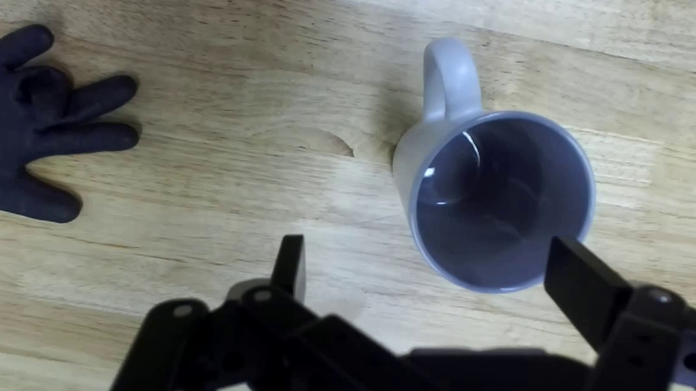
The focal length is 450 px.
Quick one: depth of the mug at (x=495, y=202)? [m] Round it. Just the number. 0.29
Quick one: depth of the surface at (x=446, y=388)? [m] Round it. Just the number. 0.08
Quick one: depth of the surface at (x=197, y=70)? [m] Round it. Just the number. 0.31
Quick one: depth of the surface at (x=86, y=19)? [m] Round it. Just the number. 0.30
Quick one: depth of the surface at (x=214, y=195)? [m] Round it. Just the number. 0.33
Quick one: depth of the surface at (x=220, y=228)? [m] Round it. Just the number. 0.34
